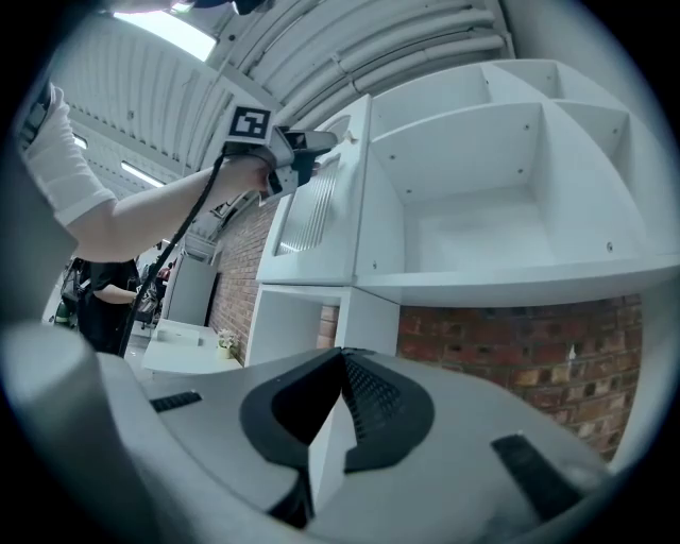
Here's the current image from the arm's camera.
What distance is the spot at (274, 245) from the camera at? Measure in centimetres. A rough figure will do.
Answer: 38
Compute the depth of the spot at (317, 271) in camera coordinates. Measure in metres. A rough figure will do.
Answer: 0.25
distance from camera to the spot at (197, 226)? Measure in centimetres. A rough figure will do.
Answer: 316
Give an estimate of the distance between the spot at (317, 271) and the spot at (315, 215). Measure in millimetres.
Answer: 143
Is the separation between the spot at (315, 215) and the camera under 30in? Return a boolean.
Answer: True
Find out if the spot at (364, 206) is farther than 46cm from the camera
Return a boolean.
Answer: False
